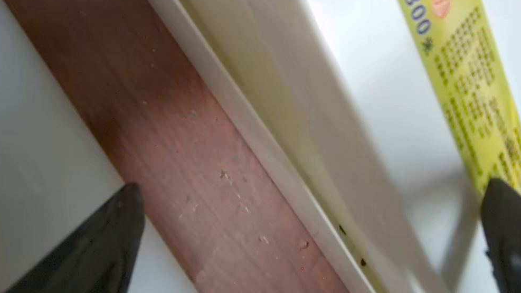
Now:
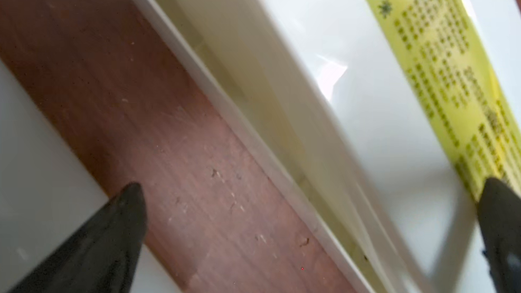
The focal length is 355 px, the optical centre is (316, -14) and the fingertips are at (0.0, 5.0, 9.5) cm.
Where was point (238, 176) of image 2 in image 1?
[244, 178]
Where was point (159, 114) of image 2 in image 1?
[174, 116]
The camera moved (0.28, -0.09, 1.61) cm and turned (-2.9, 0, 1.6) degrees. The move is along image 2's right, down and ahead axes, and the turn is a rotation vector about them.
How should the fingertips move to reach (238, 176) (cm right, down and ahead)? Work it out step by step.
Same point in image 1: (244, 178)
Lens distortion: small
With the camera's turn undone = (244, 178) rotated by (2.9, 0, -1.6) degrees = (251, 157)
Disparity in y = 157 - 176 = -19 px
Pixels from centre = 157 - (-14) = 171 px
Depth = (focal length · move down - pixels from centre · move ahead) / disparity = (355 · (-0.09) - 171 · 1.61) / (-19) = (-31.95 - 275.31) / (-19) = -307.26 / (-19) = 16.2 cm
Right of the camera ≈ -3.6 cm
Down from the camera ≈ 8.1 cm
From the fingertips = (right, down, depth) - fingertips = (-3.6, 8.1, 16.2) - (0.0, 5.0, 9.5) = (-3.6, 3.1, 6.7) cm
Is that point where the fingertips would close? no
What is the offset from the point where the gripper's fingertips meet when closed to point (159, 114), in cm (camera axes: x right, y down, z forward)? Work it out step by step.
Same point in image 1: (174, 116)
Lens distortion: small
With the camera's turn undone = (174, 116) rotated by (2.9, 0, -1.6) degrees = (180, 100)
Disparity in x = 180 - 159 = 21 px
Pixels from centre = 180 - 316 = -136 px
Depth = (focal length · move right - pixels from centre · move ahead) / disparity = (355 · 0.28 - (-136) · 1.61) / 21 = (99.4 - (-218.96)) / 21 = 318.36 / 21 = 15.2 cm
Right of the camera ≈ -6.7 cm
Down from the camera ≈ 5.1 cm
From the fingertips = (right, down, depth) - fingertips = (-6.7, 5.1, 15.2) - (0.0, 5.0, 9.5) = (-6.7, 0.1, 5.7) cm
Is that point where the fingertips would close? no
